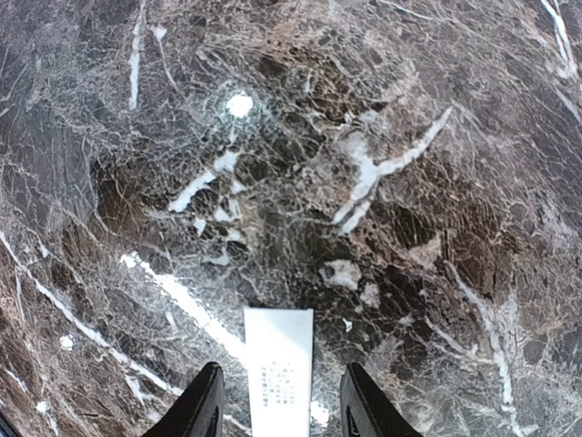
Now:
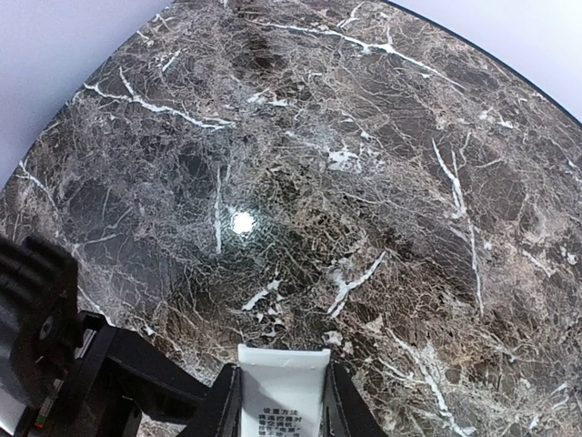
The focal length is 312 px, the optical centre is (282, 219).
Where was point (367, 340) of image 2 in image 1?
[409, 284]
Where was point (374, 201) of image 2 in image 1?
[428, 16]
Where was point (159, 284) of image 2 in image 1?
[51, 173]
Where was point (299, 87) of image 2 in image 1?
out of view
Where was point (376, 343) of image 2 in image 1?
[423, 290]
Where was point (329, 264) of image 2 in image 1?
[341, 121]
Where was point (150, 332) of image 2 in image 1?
[45, 253]
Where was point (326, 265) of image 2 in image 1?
[333, 123]
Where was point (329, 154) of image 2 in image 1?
out of view
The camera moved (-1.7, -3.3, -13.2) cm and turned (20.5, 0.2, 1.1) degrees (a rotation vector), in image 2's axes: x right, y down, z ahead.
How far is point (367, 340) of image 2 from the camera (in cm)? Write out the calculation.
Same point in image 1: (409, 284)
Lens distortion: too large to triangulate
Depth by eye ~ 23.5 cm
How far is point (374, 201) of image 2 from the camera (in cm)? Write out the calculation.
Same point in image 1: (428, 16)
Lens distortion: too large to triangulate
Depth by eye ~ 26.7 cm
